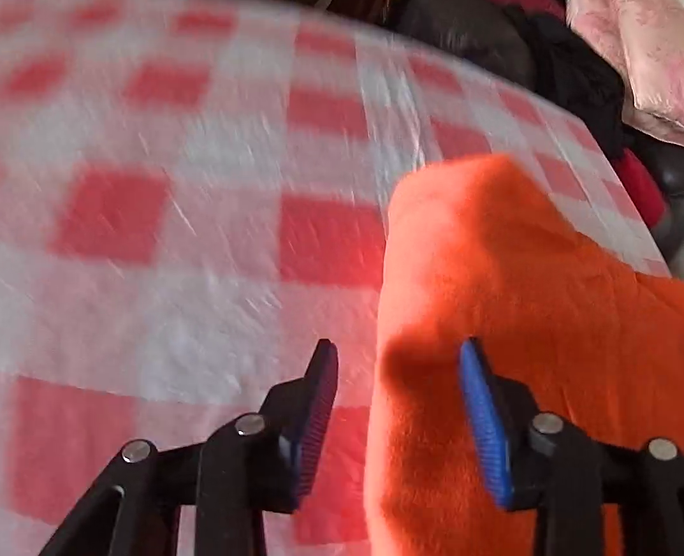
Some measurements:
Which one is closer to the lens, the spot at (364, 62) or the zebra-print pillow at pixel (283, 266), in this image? Zebra-print pillow not visible.
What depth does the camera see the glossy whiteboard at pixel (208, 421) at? Glossy whiteboard not found.
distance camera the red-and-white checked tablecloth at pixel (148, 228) About 17.5 cm.
